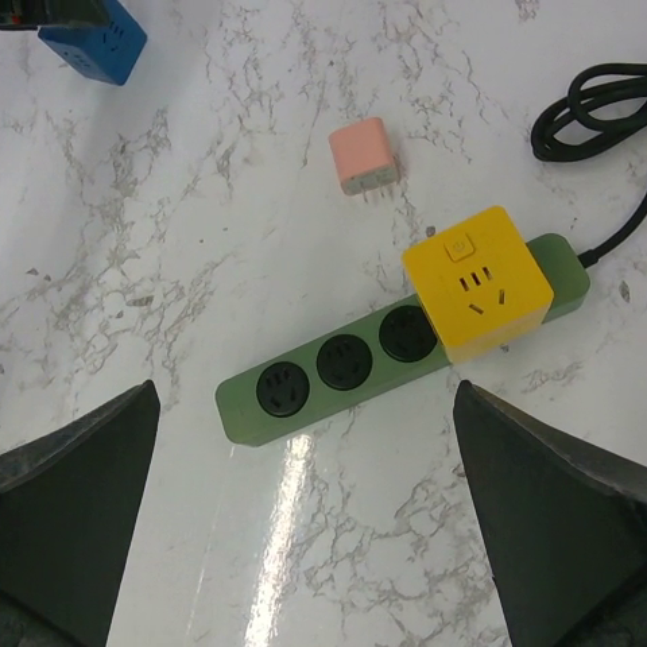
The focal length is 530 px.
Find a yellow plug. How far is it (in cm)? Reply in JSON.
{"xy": [483, 289], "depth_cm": 26.6}
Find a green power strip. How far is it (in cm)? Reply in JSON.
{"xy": [387, 349], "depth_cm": 33.3}
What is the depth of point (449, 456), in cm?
33.5
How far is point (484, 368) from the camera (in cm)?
34.2
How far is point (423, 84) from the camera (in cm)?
40.9
